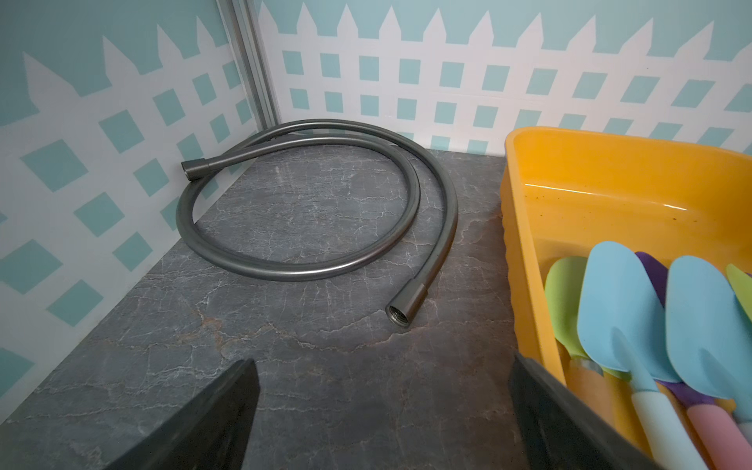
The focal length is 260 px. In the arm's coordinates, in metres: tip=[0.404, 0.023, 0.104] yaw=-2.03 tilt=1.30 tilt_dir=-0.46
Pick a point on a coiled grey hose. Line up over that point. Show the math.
Coiled grey hose: pixel (316, 203)
Spot straight below the gripper: (378, 440)
Offset right in the image ≈ -0.073 m
Offset up in the image ≈ 0.213 m
Image right, in the arm's axes = (cos(yaw), sin(yaw)) = (cos(-2.03), sin(-2.03)) = (-0.443, -0.896)
Image up, in the arm's axes = (-sin(yaw), cos(yaw)) = (0.896, -0.443)
Move = offset right · image right + offset up · image up = -0.073 · (-0.443, -0.896) + 0.213 · (0.896, -0.443) = (0.223, -0.029) m
Goal = tip + move = (0.404, 0.023) + (0.223, -0.029) = (0.627, -0.006) m
Length of the move = √(0.223² + (-0.029)²) = 0.225 m
Lined up to begin with (within 0.02 m)? 0.225 ≥ 0.02, so no
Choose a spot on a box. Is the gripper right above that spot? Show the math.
Box: pixel (610, 191)
Spot straight below the gripper: (378, 440)
Offset right in the image ≈ 0.272 m
Offset up in the image ≈ 0.218 m
Image right, in the arm's axes = (cos(yaw), sin(yaw)) = (cos(-2.03), sin(-2.03)) = (-0.443, -0.896)
Image up, in the arm's axes = (-sin(yaw), cos(yaw)) = (0.896, -0.443)
Move = offset right · image right + offset up · image up = 0.272 · (-0.443, -0.896) + 0.218 · (0.896, -0.443) = (0.075, -0.340) m
Goal = tip + move = (0.404, 0.023) + (0.075, -0.340) = (0.479, -0.317) m
Length of the move = √(0.075² + (-0.340)²) = 0.348 m
Lined up (within 0.02 m)? 0.348 ≥ 0.02, so no
